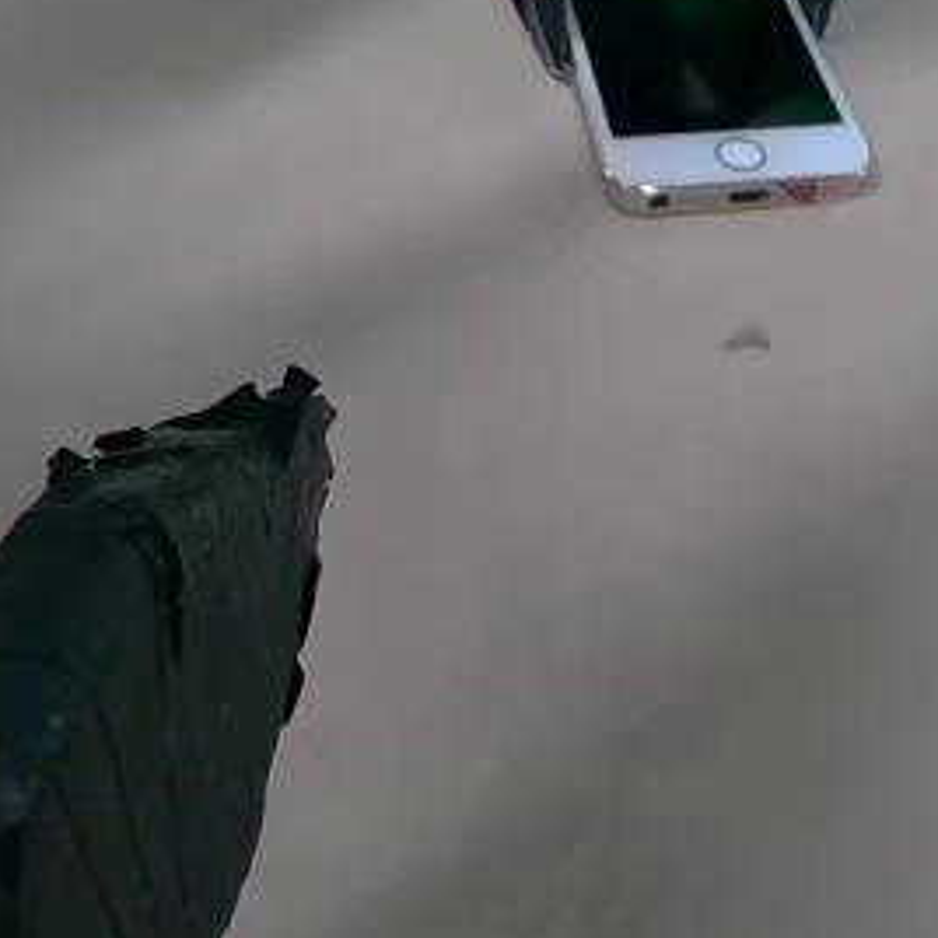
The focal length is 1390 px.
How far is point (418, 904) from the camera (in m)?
0.181
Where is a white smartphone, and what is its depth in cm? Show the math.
Location: (715, 110)
Edge pixels: (575, 52), (809, 29)
Span in the image = sqrt((809 - 575)^2 + (52 - 29)^2) = 235 px
True span: about 5.1 cm
Depth = focal length * true span / span in the image = 1390 * 5.1 / 235 = 30.2 cm
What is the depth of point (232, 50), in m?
0.295
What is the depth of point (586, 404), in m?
0.236
